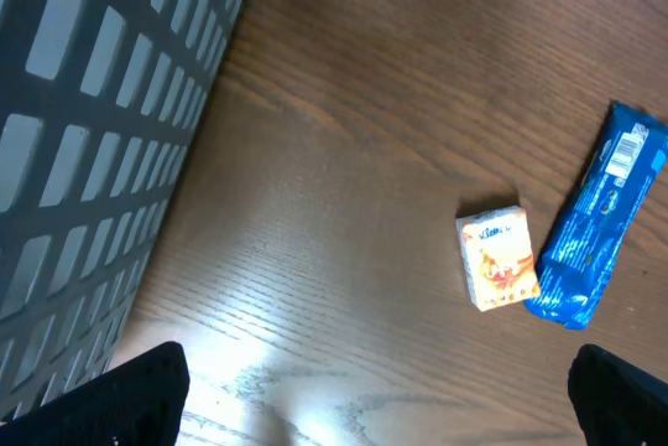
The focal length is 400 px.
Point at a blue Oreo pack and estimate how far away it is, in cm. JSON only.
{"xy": [575, 265], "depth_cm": 33.0}
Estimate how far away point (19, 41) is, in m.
0.088
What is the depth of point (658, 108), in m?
0.352
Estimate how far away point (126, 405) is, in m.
0.074
